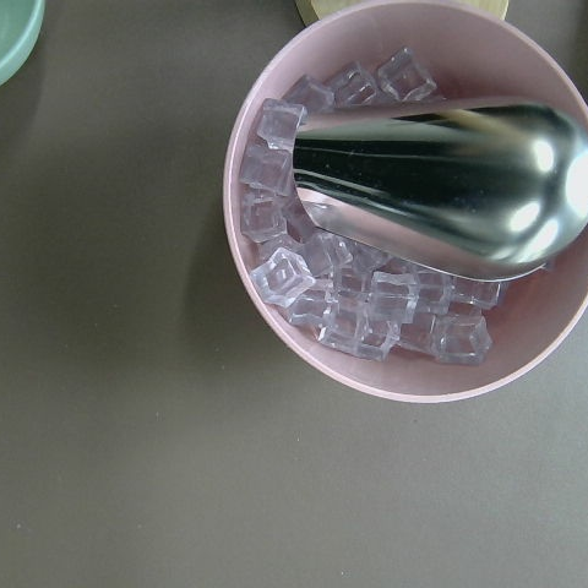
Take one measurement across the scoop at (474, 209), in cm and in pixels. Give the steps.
Real span ≈ 8.7 cm
Endpoints: (470, 102), (478, 278)
Span in the image = √((478 − 470)² + (278 − 102)²) = 176 px
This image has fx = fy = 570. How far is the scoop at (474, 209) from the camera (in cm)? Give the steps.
Distance from the camera = focal length × real span ÷ span in the image = 570 × 8.7 ÷ 176 = 28.2 cm
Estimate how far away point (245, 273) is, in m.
0.26
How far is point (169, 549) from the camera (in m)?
0.35
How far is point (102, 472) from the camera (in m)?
0.34
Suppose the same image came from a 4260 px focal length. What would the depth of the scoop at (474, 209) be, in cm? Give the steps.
Distance from the camera = focal length × real span ÷ span in the image = 4260 × 8.7 ÷ 176 = 210.6 cm
